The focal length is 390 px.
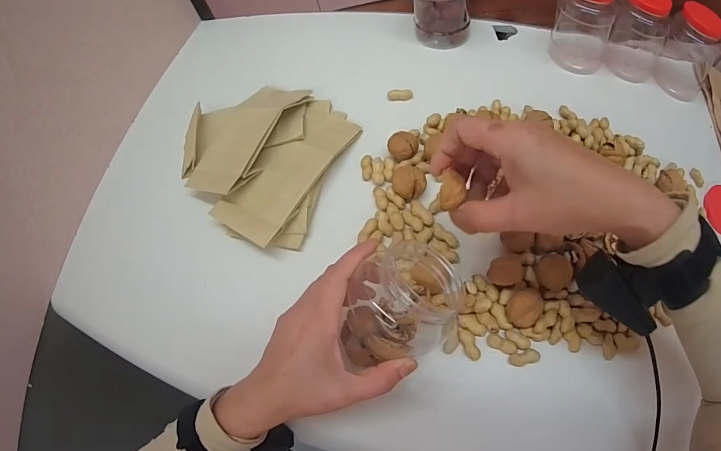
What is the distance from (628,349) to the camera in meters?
0.28

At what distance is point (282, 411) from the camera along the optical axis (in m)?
0.25

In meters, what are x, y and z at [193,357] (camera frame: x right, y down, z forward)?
(-0.171, 0.135, 0.360)

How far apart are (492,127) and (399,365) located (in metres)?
0.16

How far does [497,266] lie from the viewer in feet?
1.08

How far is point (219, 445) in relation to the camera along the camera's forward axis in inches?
9.40

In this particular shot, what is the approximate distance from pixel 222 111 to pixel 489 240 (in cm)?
36.7

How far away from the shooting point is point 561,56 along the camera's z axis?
425 mm

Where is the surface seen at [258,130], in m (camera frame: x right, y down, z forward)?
(-0.120, -0.111, 0.442)

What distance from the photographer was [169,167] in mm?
453

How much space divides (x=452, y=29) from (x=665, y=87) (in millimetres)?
314

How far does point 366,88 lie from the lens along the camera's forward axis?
47.1 centimetres

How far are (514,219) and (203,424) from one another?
25.5 cm

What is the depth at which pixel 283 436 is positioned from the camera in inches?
11.98

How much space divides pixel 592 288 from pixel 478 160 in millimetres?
122

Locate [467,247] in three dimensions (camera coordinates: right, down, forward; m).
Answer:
(0.101, 0.021, 0.362)

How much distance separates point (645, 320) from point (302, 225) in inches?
12.42

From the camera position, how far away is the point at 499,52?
0.46m
